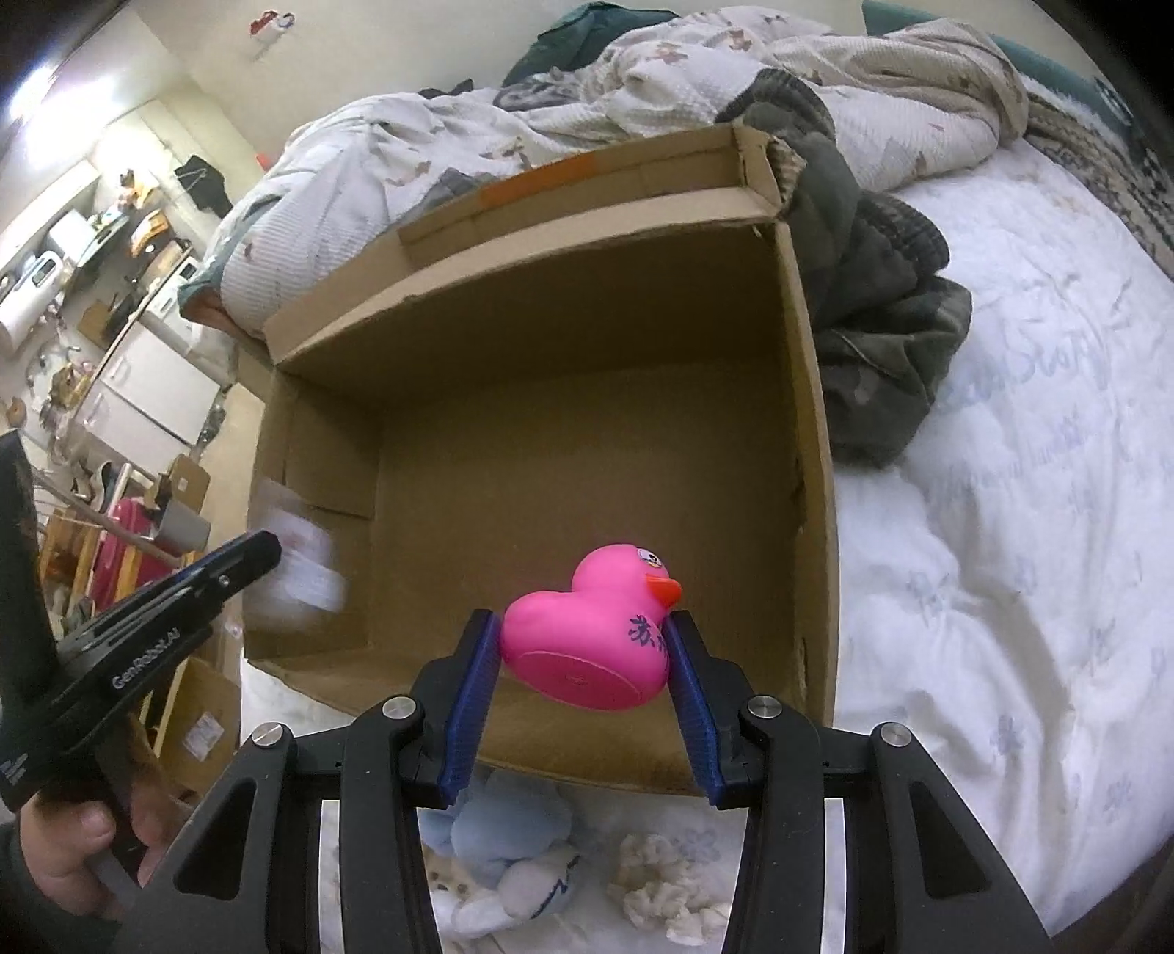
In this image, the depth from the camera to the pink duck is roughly 4 inches.
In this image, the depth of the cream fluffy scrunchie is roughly 6 inches.
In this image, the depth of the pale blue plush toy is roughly 6 inches.
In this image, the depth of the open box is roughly 5 inches.
